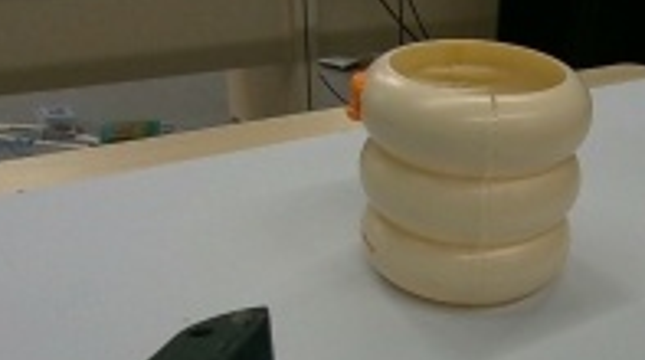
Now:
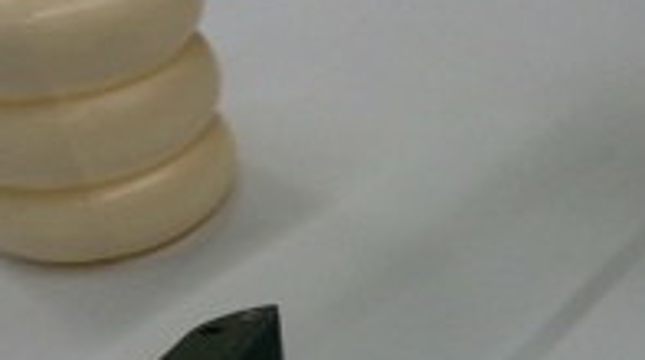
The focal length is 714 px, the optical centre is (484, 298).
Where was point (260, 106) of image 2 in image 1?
[573, 207]
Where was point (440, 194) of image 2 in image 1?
out of view
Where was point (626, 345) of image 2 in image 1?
out of view
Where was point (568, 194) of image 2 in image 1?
out of view
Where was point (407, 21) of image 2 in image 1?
out of view
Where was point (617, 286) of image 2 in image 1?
out of view
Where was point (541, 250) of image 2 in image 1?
out of view
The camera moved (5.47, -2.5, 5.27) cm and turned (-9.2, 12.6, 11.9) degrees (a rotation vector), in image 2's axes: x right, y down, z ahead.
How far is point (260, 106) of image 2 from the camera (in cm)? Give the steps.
Same point in image 1: (573, 207)
Lens distortion: small
Without the rotation = (573, 207) rotated by (9.2, -12.6, -11.9) degrees = (383, 87)
Disparity in x = 383 - 260 = 123 px
Pixels from centre = 383 - 484 = -101 px
Depth = (focal length * move right - pixels from centre * move ahead) / disparity = (714 * 5.47 - (-101) * 5.27) / 123 = (3905.58 - (-532.27)) / 123 = 4437.85 / 123 = 36.1 cm
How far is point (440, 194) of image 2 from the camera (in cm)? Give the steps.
Same point in image 1: out of view, so can't triangulate
Depth by eye: about 30.7 cm
